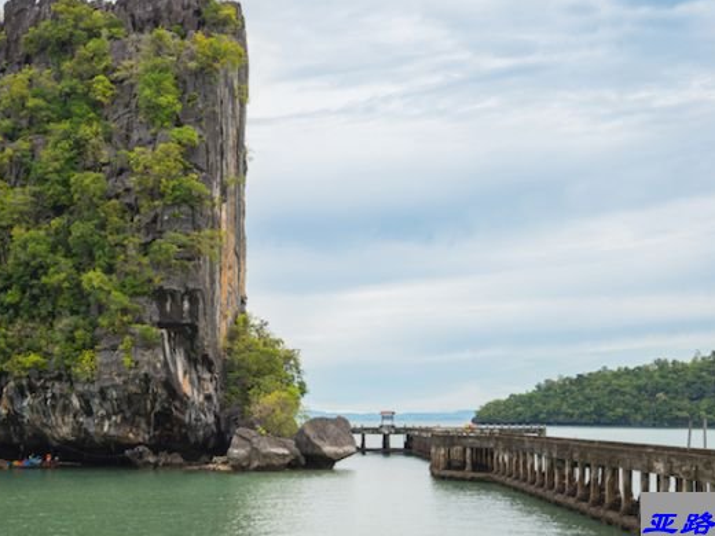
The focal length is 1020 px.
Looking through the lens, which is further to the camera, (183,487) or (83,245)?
(83,245)

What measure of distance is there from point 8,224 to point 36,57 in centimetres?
1474

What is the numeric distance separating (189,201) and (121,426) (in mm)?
14625

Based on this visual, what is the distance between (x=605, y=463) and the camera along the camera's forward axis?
116ft

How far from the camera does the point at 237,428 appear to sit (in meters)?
67.8

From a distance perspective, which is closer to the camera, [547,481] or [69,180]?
[547,481]

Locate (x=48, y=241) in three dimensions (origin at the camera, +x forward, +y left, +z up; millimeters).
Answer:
(64890, 19728, 1713)

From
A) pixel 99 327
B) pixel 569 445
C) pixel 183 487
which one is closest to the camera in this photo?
pixel 569 445

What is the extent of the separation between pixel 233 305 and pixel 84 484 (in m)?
25.6

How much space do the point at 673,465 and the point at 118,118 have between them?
50.3 meters

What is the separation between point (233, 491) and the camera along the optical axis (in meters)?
47.3

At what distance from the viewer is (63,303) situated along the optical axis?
6347 cm

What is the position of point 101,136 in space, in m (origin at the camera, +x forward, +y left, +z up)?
(68.23, 17.23, 8.82)

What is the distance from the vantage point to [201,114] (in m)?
68.2

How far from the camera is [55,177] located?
6697 centimetres

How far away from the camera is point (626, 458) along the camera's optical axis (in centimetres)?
3319

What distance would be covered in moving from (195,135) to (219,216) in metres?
5.62

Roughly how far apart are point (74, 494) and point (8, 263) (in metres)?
24.1

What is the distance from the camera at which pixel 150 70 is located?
68.3 meters

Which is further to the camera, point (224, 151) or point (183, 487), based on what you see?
point (224, 151)

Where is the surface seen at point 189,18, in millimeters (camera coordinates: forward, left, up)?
(74904, 12413, 18387)

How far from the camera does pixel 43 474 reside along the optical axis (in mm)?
57163

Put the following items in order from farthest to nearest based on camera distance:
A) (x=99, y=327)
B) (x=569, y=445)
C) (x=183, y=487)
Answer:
(x=99, y=327) > (x=183, y=487) > (x=569, y=445)
